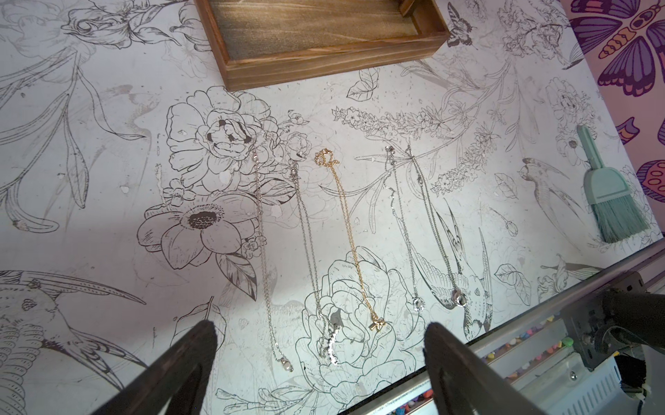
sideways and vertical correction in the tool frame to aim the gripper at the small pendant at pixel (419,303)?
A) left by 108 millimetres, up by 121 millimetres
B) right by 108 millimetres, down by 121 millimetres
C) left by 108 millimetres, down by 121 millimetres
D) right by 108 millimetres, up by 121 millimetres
B) right by 108 millimetres, down by 121 millimetres
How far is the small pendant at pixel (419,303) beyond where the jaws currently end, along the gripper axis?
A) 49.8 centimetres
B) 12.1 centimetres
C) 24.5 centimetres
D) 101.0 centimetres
B) 12.1 centimetres
